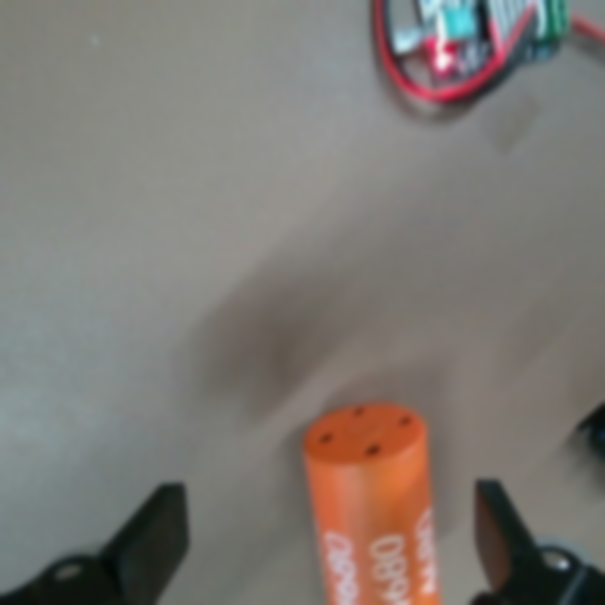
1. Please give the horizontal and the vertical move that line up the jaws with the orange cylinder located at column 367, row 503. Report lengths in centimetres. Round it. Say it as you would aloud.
Right by one centimetre and down by zero centimetres.
